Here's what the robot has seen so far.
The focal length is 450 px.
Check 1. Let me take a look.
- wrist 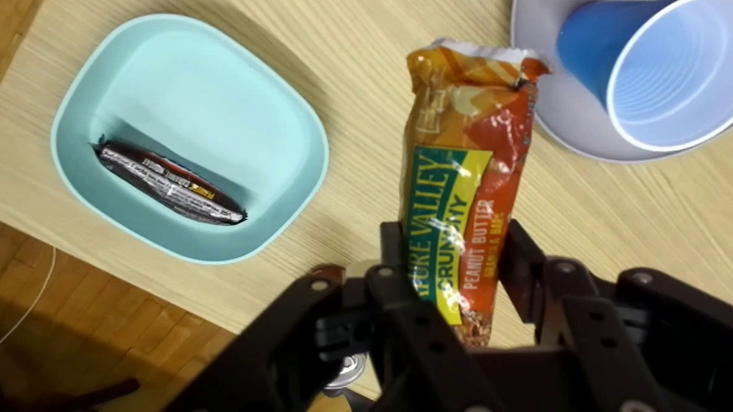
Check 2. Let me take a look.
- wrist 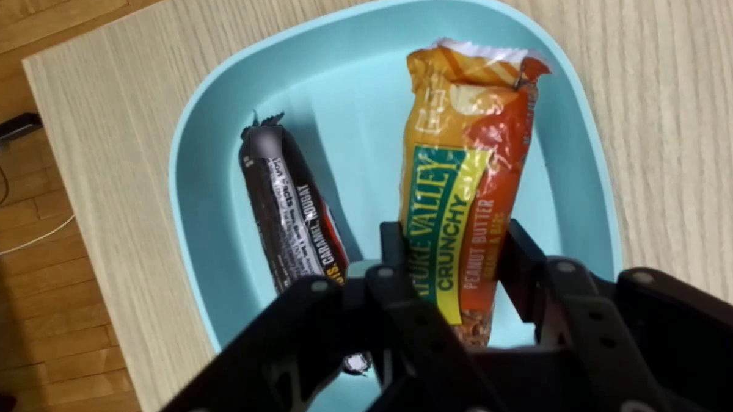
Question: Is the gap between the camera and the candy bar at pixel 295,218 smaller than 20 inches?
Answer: yes

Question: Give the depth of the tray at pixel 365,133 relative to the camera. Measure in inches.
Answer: 8.6 inches

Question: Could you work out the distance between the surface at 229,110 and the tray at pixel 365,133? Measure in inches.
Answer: 2.6 inches

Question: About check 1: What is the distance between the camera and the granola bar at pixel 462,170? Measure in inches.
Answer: 5.4 inches

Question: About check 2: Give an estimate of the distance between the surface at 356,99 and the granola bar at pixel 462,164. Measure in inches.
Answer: 3.7 inches

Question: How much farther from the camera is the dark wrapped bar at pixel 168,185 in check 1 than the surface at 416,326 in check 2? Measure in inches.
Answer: 10.4 inches

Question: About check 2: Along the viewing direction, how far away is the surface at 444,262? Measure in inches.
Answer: 5.9 inches

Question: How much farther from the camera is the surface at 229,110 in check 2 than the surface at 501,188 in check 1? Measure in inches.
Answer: 3.0 inches

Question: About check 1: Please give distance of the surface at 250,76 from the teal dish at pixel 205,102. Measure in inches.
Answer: 1.7 inches

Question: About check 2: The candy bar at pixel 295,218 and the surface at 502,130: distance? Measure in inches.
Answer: 4.0 inches

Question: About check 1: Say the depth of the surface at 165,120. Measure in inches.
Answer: 14.2 inches

